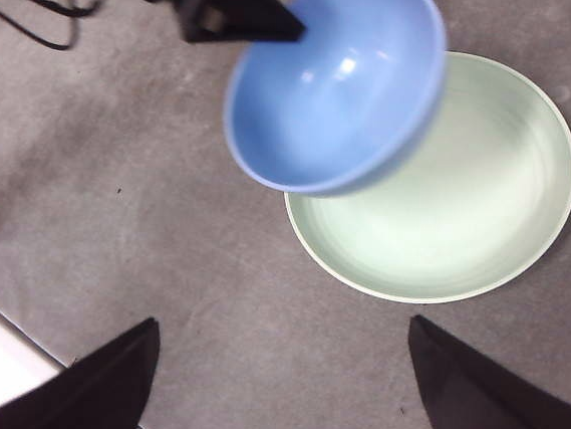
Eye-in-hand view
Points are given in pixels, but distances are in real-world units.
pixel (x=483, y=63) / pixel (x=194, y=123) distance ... 26cm.
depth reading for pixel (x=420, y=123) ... 23cm.
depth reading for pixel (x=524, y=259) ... 29cm.
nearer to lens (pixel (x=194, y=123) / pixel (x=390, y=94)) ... Pixel (x=390, y=94).
